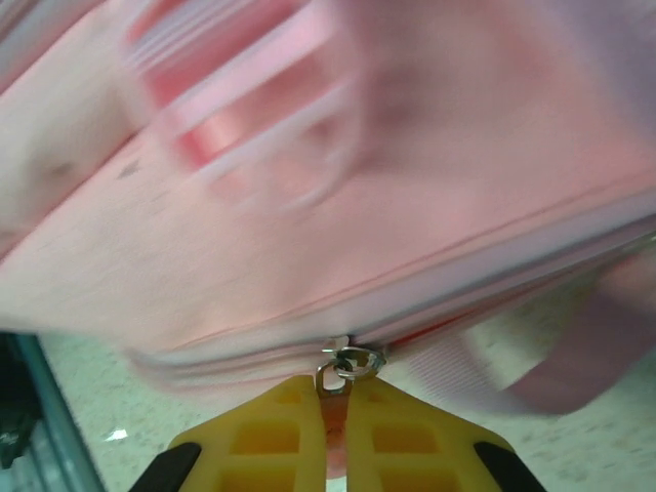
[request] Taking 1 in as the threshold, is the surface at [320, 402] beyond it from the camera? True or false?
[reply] True.
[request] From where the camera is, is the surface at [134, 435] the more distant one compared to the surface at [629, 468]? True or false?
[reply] True.
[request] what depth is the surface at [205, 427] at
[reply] 2.7 in, roughly.
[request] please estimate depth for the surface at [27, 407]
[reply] It's 15.1 in away.
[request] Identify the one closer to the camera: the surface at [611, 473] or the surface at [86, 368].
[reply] The surface at [611, 473], by the look of it.
